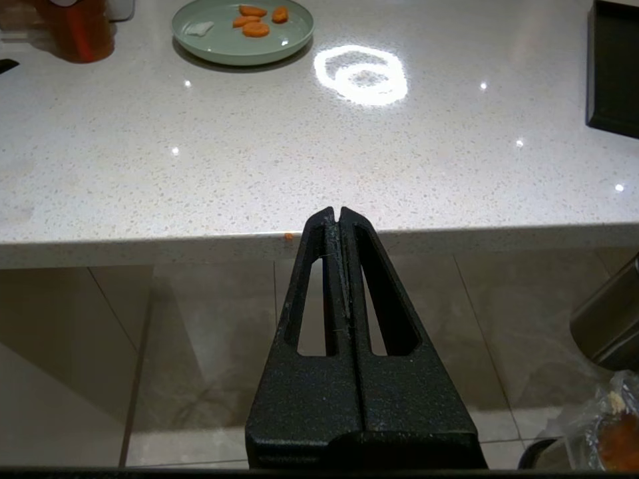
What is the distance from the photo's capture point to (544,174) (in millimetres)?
463

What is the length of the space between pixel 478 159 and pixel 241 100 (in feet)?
0.905

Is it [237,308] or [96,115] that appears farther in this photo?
[237,308]

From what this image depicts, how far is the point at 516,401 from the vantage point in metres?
1.179

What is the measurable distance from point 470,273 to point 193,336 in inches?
35.39

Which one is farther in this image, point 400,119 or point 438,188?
point 400,119

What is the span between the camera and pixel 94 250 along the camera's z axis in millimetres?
367

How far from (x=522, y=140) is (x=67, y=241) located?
47.8 centimetres

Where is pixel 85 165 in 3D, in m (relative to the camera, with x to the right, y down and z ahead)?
(-0.233, -0.074, 0.422)

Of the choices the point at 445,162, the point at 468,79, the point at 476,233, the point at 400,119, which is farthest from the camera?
the point at 468,79

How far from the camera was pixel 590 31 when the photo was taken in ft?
2.175

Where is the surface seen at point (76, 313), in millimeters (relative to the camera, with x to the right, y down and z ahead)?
(-419, 128, 726)

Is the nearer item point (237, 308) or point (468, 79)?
point (468, 79)

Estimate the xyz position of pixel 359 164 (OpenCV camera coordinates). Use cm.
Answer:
(4.0, -7.7, 45.3)

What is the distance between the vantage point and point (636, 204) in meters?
0.444

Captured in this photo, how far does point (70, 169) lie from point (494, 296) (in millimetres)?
1285

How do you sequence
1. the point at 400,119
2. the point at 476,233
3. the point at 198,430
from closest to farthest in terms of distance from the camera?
the point at 476,233, the point at 400,119, the point at 198,430

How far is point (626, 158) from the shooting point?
1.614ft

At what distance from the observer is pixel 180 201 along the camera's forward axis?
398mm

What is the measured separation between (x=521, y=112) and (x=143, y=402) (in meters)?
1.067

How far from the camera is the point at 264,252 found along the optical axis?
1.279 feet

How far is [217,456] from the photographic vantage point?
1.026 m

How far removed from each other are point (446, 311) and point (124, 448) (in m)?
0.965
